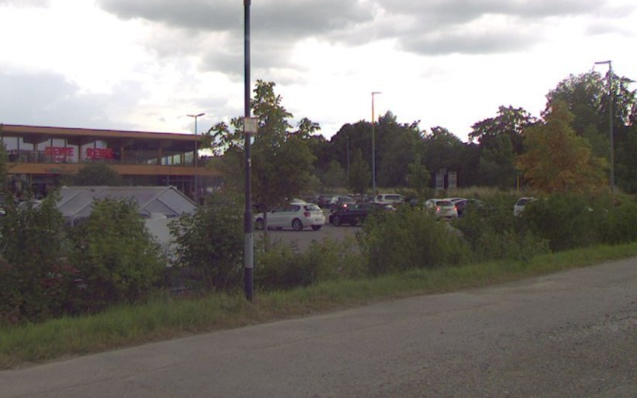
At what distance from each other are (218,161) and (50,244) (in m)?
4.81

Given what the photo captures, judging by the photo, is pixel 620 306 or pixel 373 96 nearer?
pixel 620 306

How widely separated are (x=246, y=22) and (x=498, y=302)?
15.6ft

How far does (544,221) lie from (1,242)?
15178mm

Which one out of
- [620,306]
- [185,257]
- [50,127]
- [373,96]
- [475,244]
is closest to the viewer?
[620,306]

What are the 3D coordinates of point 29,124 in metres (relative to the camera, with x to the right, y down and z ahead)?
(-29.02, -7.15, 74.27)

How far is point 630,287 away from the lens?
11.9 m

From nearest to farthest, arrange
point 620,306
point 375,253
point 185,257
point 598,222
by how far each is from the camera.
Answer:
1. point 620,306
2. point 185,257
3. point 375,253
4. point 598,222

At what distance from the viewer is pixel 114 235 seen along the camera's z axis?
11414 mm

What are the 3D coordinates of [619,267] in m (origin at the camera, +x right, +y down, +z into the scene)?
(5.19, 1.14, 14.49)

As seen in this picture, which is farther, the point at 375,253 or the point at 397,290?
the point at 375,253

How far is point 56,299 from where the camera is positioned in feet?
41.1

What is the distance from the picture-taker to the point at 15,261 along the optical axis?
10.9m

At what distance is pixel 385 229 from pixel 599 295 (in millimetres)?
6764

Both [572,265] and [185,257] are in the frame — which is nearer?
[185,257]

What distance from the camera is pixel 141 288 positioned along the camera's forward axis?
1173 centimetres

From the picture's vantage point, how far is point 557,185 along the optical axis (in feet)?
90.9

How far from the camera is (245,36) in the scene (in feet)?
32.6

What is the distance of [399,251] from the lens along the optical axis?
677 inches

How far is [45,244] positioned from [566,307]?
26.7 feet

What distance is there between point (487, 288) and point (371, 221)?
5468 mm

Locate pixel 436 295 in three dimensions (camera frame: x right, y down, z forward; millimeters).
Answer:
(1564, 1268, 10948)

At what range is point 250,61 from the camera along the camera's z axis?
993 cm
